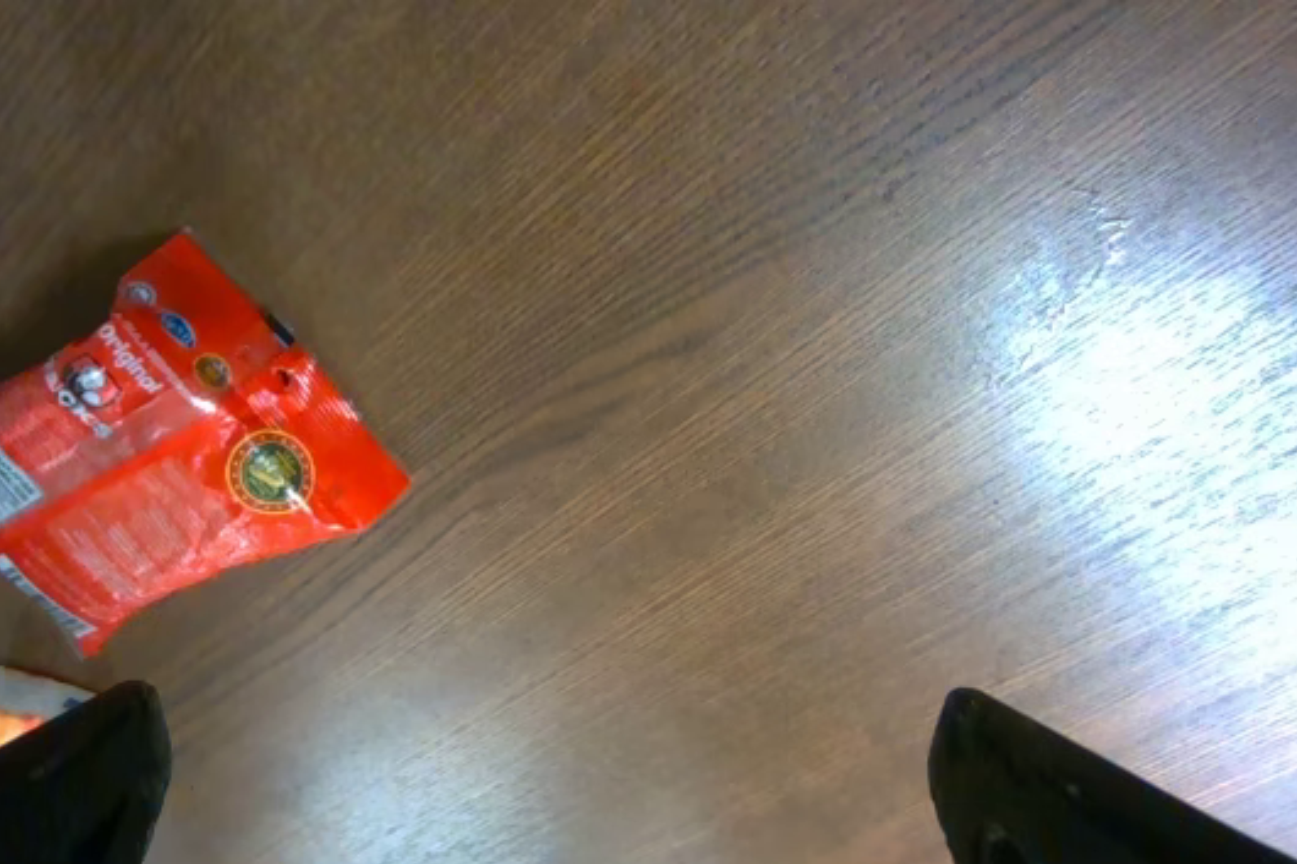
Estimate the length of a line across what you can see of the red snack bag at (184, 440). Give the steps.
Real span ≈ 13.7 cm
Edge pixels: (0, 569), (309, 353)
Span in pixels = √((309 − 0)² + (569 − 353)²) = 377 px
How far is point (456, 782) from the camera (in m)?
0.348
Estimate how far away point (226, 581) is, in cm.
31.7
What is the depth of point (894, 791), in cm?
32.7
